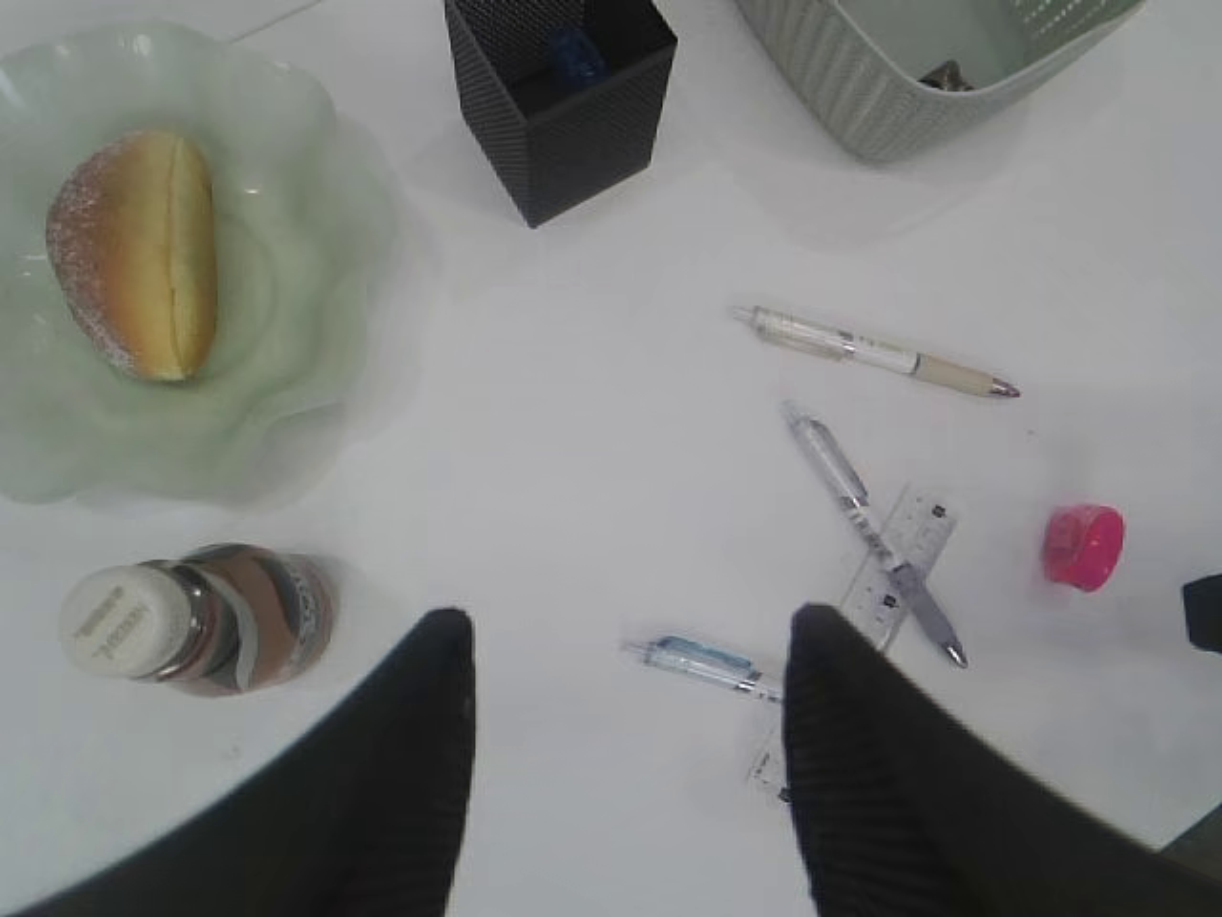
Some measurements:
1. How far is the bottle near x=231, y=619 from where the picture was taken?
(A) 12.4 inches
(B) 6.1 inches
A
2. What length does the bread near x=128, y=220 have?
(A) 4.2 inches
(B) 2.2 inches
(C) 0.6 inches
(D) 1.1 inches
A
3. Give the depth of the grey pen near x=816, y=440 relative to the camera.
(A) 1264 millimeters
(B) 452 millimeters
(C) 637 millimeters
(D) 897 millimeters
B
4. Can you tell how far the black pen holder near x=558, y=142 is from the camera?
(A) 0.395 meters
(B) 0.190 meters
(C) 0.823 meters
A
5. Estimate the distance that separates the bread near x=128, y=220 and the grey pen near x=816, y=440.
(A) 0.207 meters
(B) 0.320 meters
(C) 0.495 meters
B
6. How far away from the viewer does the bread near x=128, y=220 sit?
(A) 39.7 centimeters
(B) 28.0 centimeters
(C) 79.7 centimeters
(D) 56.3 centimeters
A
